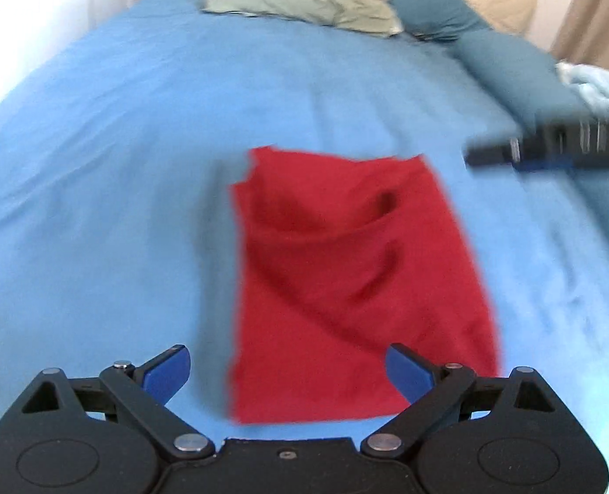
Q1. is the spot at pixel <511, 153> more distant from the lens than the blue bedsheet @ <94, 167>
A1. no

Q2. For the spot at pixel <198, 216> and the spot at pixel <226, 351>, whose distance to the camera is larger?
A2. spot at pixel <198, 216>

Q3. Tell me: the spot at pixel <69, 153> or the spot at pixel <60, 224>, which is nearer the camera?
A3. spot at pixel <60, 224>

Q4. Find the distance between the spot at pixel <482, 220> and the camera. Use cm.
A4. 37.0

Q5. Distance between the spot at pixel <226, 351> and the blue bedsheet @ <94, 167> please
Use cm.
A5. 24.6

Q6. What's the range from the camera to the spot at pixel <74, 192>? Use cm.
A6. 26.3

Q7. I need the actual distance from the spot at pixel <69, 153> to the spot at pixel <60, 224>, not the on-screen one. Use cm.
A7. 11.7

